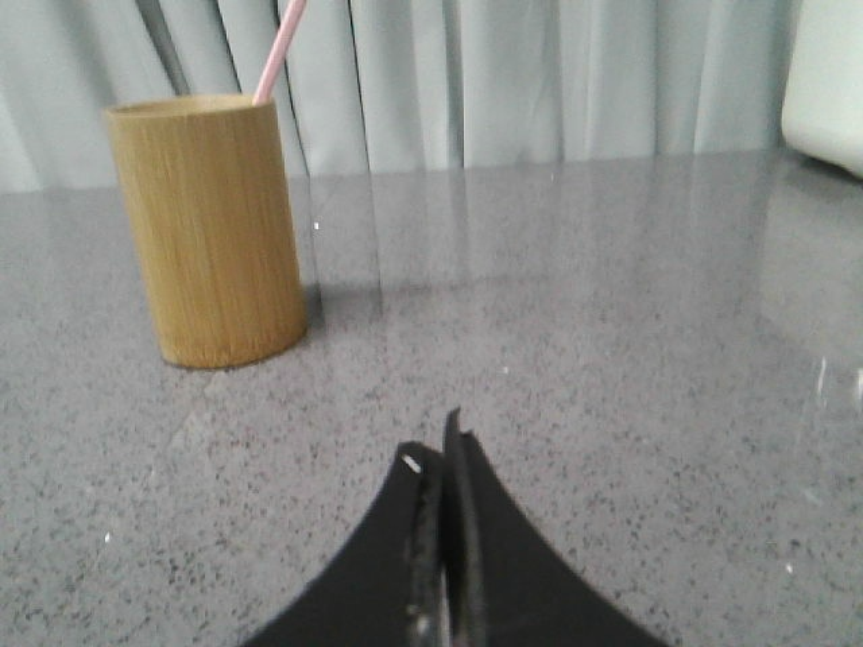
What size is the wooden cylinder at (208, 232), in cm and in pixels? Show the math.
Physical size ≈ 14.8 cm
Edges: (188, 97), (229, 365)
Size in the image = √((229 - 188)² + (365 - 97)²) = 271 px
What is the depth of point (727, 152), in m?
0.731
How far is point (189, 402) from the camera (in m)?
0.318
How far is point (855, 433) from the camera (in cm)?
26.5
